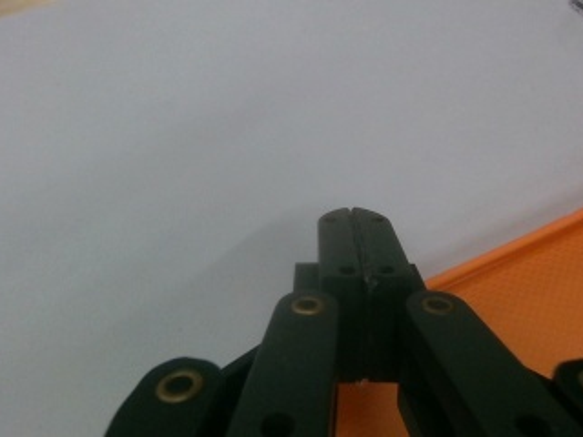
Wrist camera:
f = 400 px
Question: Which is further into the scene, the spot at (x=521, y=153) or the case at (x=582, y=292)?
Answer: The spot at (x=521, y=153) is further.

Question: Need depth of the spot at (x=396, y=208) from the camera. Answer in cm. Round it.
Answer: About 13 cm.

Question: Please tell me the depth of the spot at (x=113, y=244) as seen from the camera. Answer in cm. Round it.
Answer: The spot at (x=113, y=244) sits about 12 cm away.

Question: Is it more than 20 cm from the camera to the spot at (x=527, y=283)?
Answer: No

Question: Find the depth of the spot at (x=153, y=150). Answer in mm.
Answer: It's roughly 139 mm from the lens.

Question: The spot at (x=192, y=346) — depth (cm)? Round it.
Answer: Approximately 11 cm.

